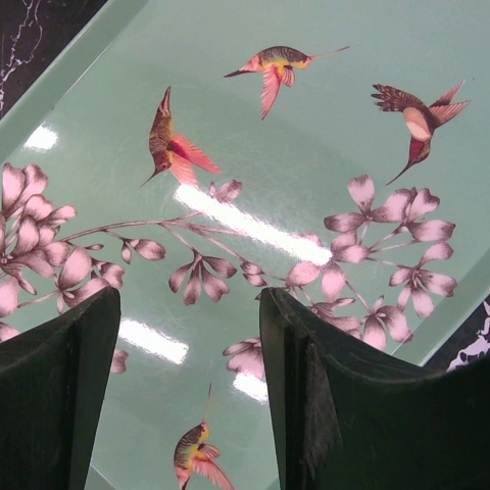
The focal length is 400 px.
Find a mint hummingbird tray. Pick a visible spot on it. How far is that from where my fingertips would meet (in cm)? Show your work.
Where the fingertips would meet: pixel (189, 294), depth ≈ 14.9 cm
Mint hummingbird tray: pixel (334, 152), depth ≈ 26.8 cm
Forward = object depth - fingertip depth = 26.8 - 14.9 = 11.9 cm
Right of the fingertips ≈ 9.0 cm
Down from the fingertips ≈ -8.1 cm
Distance = sqrt(forward^2 + right^2 + down^2) = sqrt(11.9^2 + 9.0^2 + (-8.1)^2) = 17.0 cm
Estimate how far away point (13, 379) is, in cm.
6.5
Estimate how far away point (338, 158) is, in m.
0.267
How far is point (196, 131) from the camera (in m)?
0.272
